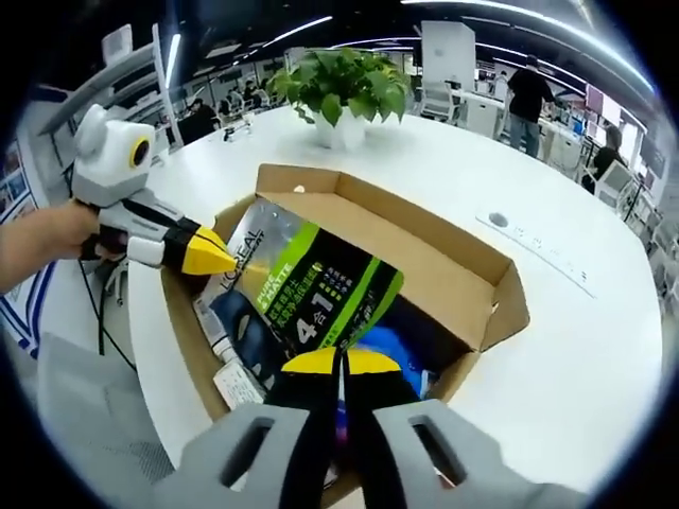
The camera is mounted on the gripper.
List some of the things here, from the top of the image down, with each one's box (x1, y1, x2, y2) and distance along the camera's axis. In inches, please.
green potted plant: [268, 48, 410, 148]; 16.8 in
white office chair: [419, 82, 456, 123]; 94.1 in
white office chair: [255, 89, 271, 108]; 172.8 in
white office chair: [228, 92, 245, 115]; 186.1 in
white office chair: [466, 98, 499, 139]; 79.0 in
open cardboard box: [162, 164, 529, 507]; 7.5 in
blue plastic package: [355, 326, 429, 398]; 6.3 in
white small box: [213, 362, 263, 409]; 5.3 in

